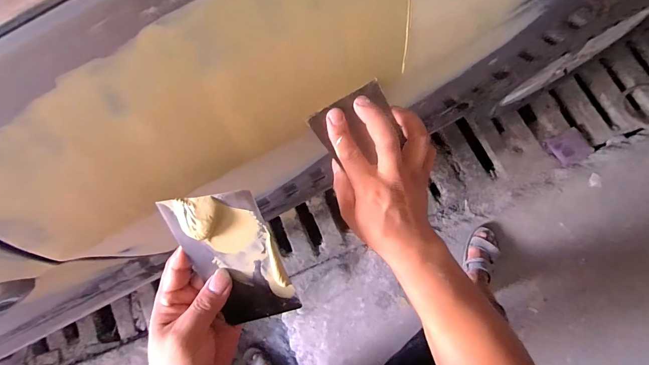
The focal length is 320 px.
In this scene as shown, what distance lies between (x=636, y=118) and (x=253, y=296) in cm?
159.0

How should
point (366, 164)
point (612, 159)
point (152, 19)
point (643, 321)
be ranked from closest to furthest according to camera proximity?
point (152, 19)
point (366, 164)
point (643, 321)
point (612, 159)

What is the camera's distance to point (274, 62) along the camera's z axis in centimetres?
23.7

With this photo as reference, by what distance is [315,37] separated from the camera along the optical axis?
9.42 inches

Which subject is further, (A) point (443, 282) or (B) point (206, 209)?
(A) point (443, 282)

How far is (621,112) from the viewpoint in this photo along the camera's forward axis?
4.082 ft

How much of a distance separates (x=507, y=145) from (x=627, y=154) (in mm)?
362

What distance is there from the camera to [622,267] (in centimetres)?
104.7

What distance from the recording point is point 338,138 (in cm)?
29.3

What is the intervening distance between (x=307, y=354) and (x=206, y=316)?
890 millimetres

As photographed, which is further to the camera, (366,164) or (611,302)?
(611,302)

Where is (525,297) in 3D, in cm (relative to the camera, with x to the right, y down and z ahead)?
(60.8, 34.9, 97.1)

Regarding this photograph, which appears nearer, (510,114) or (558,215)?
(558,215)

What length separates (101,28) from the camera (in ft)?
0.620

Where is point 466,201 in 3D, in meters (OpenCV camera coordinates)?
(0.498, 0.067, 1.129)

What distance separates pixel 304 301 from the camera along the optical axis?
105.1 cm

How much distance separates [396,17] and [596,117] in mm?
1355

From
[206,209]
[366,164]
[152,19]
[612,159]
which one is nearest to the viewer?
[152,19]

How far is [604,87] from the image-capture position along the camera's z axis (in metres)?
1.280

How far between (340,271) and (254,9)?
3.144 ft

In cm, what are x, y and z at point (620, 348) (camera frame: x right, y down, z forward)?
(88.9, 50.0, 96.7)

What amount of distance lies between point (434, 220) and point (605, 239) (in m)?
0.562

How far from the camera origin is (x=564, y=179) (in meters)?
1.103
